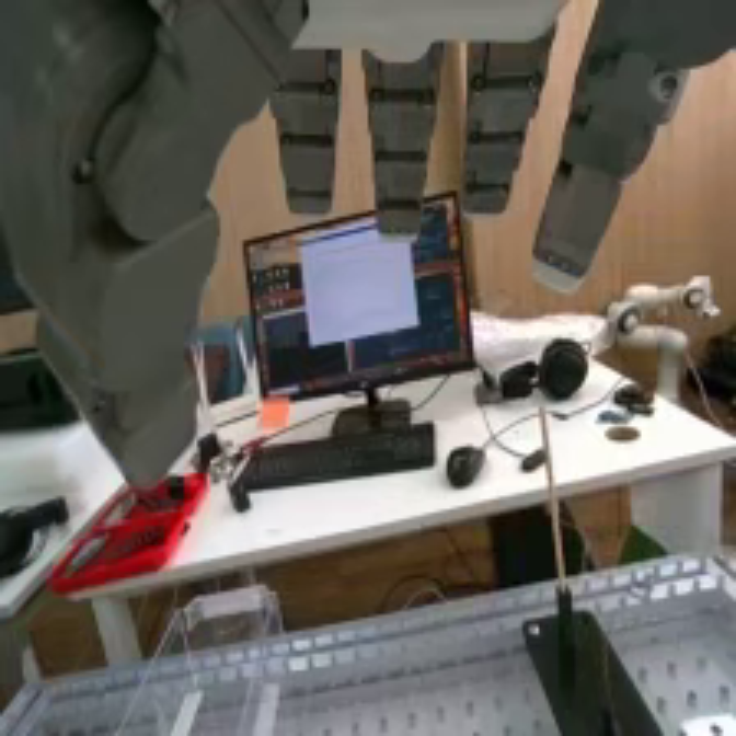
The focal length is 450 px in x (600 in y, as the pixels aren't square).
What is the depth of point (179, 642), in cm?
44.4
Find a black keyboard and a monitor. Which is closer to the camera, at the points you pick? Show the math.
Black keyboard: pixel (412, 448), depth ≈ 93.9 cm
Monitor: pixel (340, 303), depth ≈ 110.1 cm
Depths: 93.9 < 110.1
Closer: black keyboard
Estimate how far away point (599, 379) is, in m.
1.096
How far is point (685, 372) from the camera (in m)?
2.602
